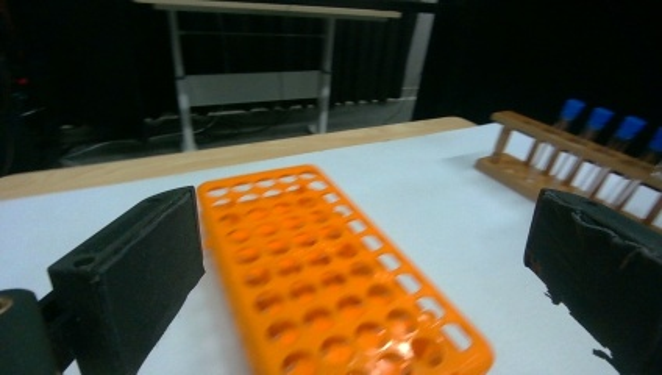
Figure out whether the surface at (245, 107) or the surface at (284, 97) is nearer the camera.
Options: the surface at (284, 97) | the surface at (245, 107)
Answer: the surface at (284, 97)
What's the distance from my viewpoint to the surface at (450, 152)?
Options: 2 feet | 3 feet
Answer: 2 feet
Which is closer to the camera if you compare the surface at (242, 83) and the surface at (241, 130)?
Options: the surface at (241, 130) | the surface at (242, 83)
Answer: the surface at (242, 83)
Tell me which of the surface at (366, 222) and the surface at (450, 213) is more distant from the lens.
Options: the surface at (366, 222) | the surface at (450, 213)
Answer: the surface at (450, 213)
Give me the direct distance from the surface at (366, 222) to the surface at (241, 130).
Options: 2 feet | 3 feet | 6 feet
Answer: 6 feet
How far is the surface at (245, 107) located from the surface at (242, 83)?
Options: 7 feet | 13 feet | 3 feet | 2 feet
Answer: 2 feet
